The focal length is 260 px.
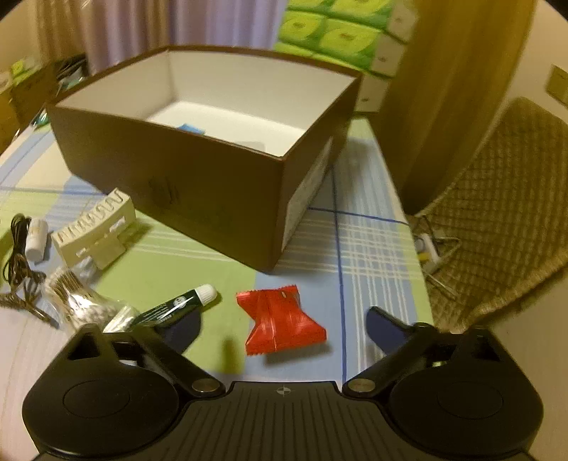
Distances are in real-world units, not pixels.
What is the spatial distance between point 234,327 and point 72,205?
0.256 meters

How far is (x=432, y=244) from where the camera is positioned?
0.631m

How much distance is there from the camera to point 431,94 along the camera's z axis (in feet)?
1.763

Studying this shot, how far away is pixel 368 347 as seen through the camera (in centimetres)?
19.0

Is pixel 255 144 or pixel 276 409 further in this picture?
pixel 255 144

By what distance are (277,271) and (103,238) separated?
0.162 m

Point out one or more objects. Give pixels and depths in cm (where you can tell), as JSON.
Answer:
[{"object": "white plug", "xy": [428, 248], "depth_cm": 63.1}, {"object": "dark tube", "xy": [178, 307]}, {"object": "quilted chair", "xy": [497, 220], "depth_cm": 48.6}, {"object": "red wrapper", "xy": [280, 325], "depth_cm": 16.0}]

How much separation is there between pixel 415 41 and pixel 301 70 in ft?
1.333

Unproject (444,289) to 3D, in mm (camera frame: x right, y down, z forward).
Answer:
(419, 117, 596)

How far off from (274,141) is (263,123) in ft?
0.175

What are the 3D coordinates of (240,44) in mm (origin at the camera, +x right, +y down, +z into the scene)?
(-227, -1039, 1070)

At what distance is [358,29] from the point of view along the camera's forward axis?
1.060 feet

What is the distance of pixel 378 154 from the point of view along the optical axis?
1.181ft

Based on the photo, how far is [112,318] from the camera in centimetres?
17.2

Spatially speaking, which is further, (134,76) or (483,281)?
(483,281)

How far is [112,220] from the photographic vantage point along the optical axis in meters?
0.201

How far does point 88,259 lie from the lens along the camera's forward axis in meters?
0.210

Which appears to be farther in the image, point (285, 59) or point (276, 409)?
point (285, 59)
